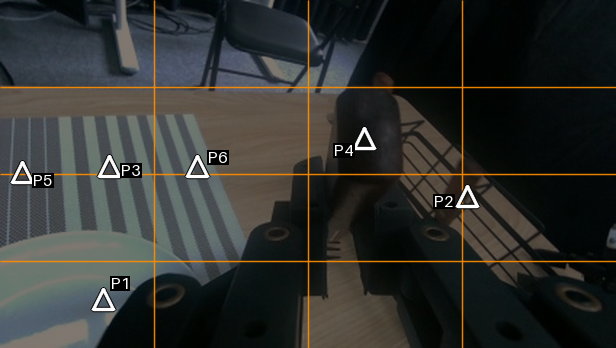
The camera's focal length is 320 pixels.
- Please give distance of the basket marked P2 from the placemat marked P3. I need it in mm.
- 340 millimetres
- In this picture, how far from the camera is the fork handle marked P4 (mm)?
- 63 millimetres
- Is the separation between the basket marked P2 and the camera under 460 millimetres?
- Yes
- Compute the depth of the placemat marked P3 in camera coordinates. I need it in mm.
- 331 millimetres
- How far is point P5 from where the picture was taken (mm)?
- 294 millimetres
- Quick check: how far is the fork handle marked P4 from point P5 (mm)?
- 362 millimetres
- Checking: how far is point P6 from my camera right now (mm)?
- 374 millimetres
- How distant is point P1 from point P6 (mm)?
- 173 millimetres
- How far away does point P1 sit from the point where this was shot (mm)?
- 242 millimetres
